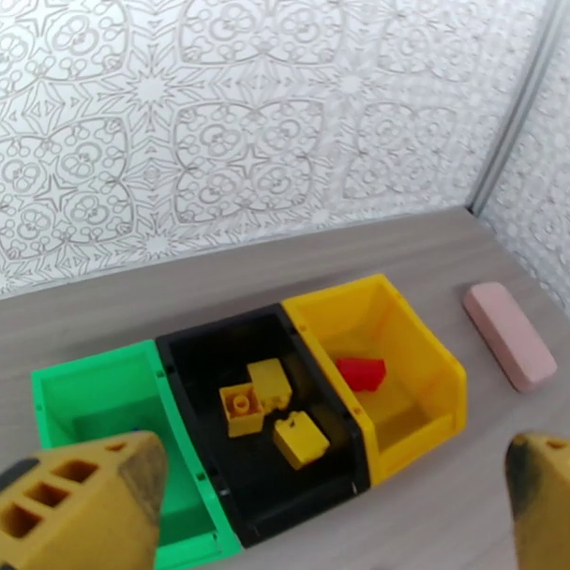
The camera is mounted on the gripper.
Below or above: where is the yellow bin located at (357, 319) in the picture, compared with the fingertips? above
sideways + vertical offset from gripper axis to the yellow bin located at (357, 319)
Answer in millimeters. right 32, down 159
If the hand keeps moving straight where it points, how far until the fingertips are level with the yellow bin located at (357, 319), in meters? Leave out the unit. 0.303
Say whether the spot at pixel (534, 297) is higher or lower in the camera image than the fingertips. higher
